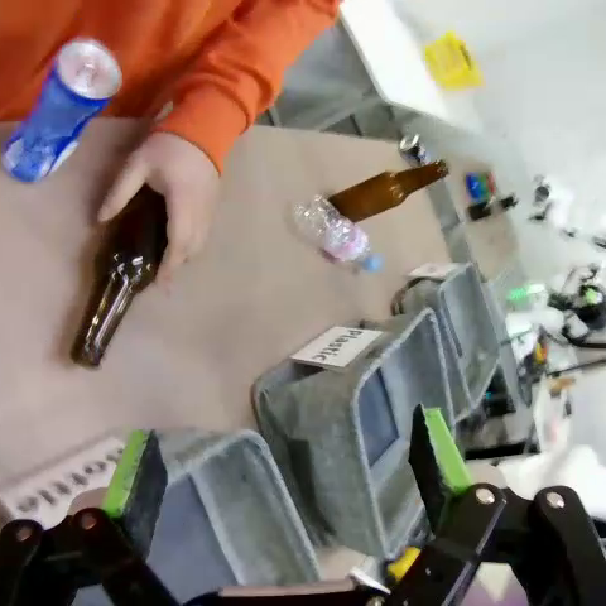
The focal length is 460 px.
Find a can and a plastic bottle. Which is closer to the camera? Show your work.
Can: at (82, 81), depth ≈ 26.4 cm
Plastic bottle: at (323, 227), depth ≈ 61.5 cm
Depths: 26.4 < 61.5
Closer: can
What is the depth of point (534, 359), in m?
1.927
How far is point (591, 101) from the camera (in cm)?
230.6
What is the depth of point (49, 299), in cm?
34.6
